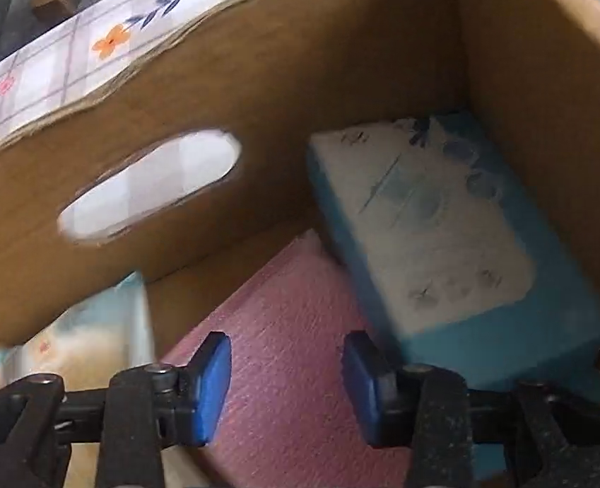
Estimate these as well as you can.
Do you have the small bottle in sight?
No.
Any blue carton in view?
Yes.
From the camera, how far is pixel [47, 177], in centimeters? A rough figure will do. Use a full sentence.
Pixel [47, 177] appears at a camera distance of 17 centimeters.
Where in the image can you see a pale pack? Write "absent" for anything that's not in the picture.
[93, 334]
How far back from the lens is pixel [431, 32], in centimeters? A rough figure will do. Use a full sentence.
As far as I can tell, pixel [431, 32] is 16 centimeters from the camera.
